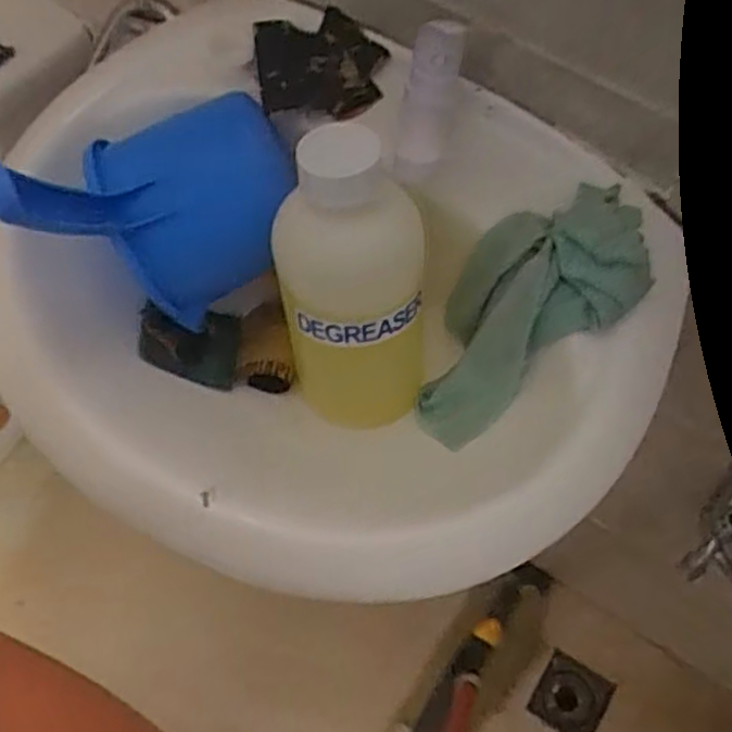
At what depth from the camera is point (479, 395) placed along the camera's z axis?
55.4 cm

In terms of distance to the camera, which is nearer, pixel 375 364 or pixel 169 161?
pixel 169 161

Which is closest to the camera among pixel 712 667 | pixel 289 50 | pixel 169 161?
pixel 169 161

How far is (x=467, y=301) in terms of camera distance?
1.870ft

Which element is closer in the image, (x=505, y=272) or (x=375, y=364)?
(x=505, y=272)

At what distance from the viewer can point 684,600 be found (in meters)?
1.135

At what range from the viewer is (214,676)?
3.868 ft

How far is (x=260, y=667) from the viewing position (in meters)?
1.185

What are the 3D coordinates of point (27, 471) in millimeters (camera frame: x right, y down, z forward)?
(-534, 167, 1225)

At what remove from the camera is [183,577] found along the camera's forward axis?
1206mm

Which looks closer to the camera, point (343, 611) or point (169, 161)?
point (169, 161)

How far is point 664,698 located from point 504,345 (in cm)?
85.3

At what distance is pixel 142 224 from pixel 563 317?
0.924 feet

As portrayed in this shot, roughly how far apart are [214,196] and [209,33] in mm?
177

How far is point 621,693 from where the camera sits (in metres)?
1.155

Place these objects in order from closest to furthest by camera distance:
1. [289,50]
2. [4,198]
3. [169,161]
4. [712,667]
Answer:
[4,198], [169,161], [289,50], [712,667]

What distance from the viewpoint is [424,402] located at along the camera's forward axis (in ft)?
1.910

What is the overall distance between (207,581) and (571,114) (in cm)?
92.7

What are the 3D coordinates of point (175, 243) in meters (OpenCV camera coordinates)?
(-0.128, -0.082, 0.522)

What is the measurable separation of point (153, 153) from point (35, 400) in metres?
0.176

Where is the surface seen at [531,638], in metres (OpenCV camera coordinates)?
(0.251, 0.412, 1.174)

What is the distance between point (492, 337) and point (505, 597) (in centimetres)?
76.6

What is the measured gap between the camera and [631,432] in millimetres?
499
